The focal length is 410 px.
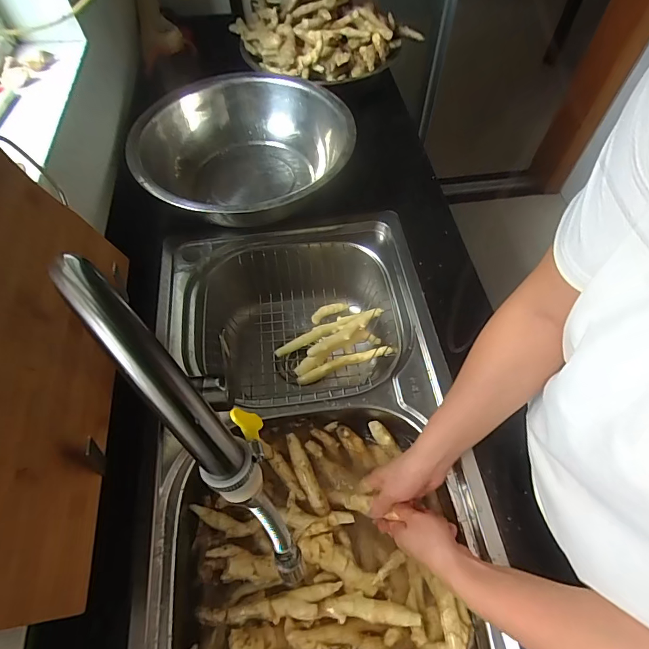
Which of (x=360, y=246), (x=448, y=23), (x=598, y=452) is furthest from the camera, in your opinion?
(x=448, y=23)

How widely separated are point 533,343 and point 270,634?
0.42 metres

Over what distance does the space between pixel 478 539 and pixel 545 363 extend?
0.745 feet

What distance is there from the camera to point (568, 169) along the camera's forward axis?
1.86 m

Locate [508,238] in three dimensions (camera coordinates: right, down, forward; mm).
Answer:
(896, -420, 2002)

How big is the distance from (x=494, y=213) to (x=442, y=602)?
1.78 metres

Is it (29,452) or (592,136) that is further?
(592,136)

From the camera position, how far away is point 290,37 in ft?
2.67

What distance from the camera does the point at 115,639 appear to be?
0.58 meters

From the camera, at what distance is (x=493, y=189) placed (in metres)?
1.85

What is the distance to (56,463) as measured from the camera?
0.37 metres

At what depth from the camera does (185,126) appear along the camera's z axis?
0.77 metres

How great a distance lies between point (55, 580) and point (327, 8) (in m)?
0.97

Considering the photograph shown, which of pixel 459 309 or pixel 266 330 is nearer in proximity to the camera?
pixel 459 309

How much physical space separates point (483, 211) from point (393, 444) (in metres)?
1.61

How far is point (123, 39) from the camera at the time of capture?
73.7cm

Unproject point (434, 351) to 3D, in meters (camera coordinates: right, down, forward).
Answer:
(0.159, 0.039, 0.591)

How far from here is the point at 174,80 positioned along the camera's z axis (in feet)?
2.78

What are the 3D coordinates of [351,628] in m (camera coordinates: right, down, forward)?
(0.031, 0.346, 0.468)

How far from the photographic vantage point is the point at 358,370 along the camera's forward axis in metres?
0.71

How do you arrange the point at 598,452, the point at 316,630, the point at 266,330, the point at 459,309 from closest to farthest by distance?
1. the point at 598,452
2. the point at 316,630
3. the point at 459,309
4. the point at 266,330

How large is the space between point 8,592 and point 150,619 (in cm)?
19.6
